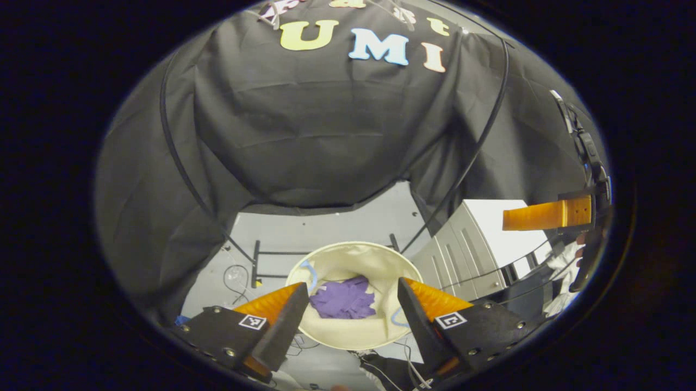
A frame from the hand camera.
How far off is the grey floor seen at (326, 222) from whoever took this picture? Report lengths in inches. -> The camera is 45.0 inches from the grey floor seen at (326, 222).
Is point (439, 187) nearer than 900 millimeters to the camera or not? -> no
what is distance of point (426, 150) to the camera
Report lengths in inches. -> 46.1 inches from the camera.
